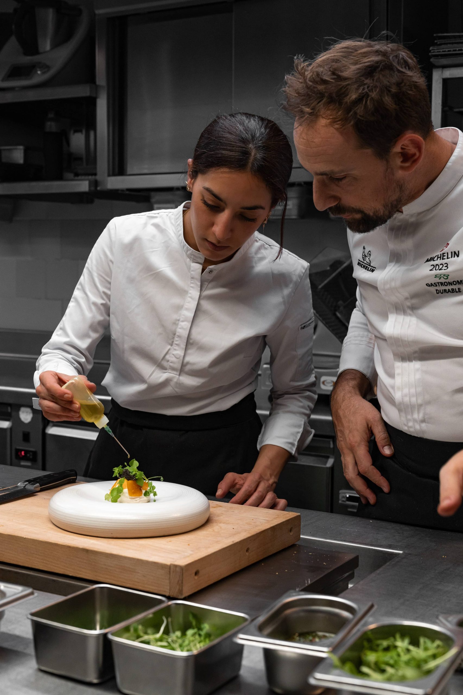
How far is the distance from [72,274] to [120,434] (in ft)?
6.94

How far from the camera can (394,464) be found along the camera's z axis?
151 centimetres

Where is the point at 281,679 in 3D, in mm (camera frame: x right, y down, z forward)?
(54, 360, 815)

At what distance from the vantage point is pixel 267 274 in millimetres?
1829

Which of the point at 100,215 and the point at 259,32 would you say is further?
the point at 100,215

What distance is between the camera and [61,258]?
3.81 m

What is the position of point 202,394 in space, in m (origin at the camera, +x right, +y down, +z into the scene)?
(-0.07, 0.11, 1.75)

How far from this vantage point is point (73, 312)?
1771 mm

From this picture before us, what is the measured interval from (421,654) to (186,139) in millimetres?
2710

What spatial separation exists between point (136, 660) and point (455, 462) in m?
0.42

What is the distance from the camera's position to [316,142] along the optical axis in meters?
1.31

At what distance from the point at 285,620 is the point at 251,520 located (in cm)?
41

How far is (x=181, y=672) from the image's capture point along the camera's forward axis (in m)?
0.79

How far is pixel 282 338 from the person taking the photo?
181 centimetres

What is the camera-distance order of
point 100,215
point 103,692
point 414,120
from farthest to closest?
point 100,215, point 414,120, point 103,692

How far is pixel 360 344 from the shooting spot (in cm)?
172

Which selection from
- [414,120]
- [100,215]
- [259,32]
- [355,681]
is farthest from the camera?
[100,215]

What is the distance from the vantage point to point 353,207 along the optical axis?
1377mm

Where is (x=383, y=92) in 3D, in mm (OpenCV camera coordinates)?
(258, -434, 1277)

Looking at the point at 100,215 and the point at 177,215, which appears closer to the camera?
the point at 177,215

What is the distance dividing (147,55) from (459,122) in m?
1.33

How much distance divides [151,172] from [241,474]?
1808mm

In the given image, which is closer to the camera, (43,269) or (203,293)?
(203,293)
